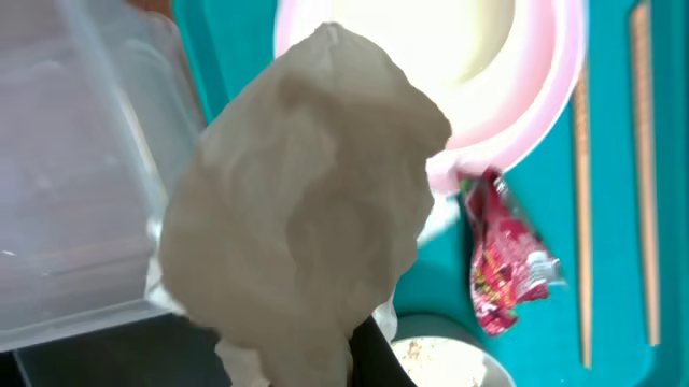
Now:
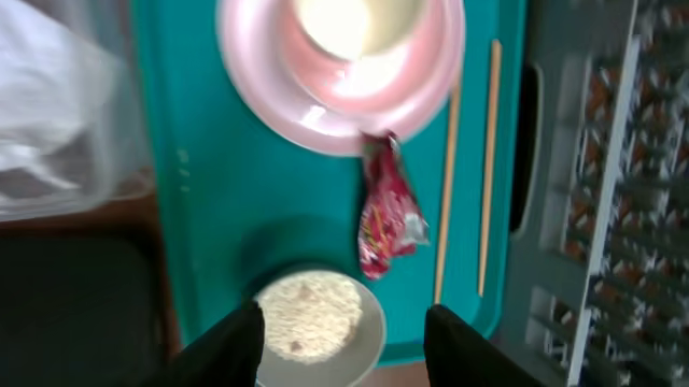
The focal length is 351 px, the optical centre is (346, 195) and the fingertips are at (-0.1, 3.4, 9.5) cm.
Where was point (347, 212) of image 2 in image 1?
[452, 258]
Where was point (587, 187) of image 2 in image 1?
out of view
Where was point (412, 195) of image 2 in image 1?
[533, 232]
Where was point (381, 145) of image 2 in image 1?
[485, 185]
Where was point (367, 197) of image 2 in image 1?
[475, 245]
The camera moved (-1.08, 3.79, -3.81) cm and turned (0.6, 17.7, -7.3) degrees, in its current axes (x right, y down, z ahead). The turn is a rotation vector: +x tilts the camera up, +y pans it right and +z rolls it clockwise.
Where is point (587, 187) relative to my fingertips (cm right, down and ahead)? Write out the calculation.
Match in image 1: out of view, so can't triangulate
Estimated depth ≈ 25.4 cm
Right of the camera ≈ 17.7 cm
Down from the camera ≈ -0.5 cm
Offset = (right, down, depth) - fingertips = (17.7, -0.5, 25.4) - (-0.1, 3.4, 9.5) = (17.8, -3.9, 15.9) cm
If I closed now, would that point be between the fingertips? no
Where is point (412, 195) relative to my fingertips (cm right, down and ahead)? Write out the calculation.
Match in image 1: (533, 232)
Lens distortion: small
Corrected for the turn = (533, 232) rotated by (-0.6, -17.7, 7.3) degrees = (405, 246)
Disparity in y = 246 - 195 = 51 px
Pixels from centre = 246 - 195 = 51 px
Depth = (focal length · move down - pixels from centre · move ahead) / disparity = (351 · 3.79 - 51 · (-3.81)) / 51 = (1330.29 - (-194.31)) / 51 = 1524.6 / 51 = 29.9 cm
Right of the camera = (x - centre x) · depth / focal length = (412 - 346) · 29.9 / 351 = 5.6 cm
Down from the camera = (y - centre y) · depth / focal length = (195 - 195) · 29.9 / 351 = 0.0 cm
Offset = (right, down, depth) - fingertips = (5.6, 0.0, 29.9) - (-0.1, 3.4, 9.5) = (5.7, -3.4, 20.4) cm
If I closed now, would that point be between the fingertips? no
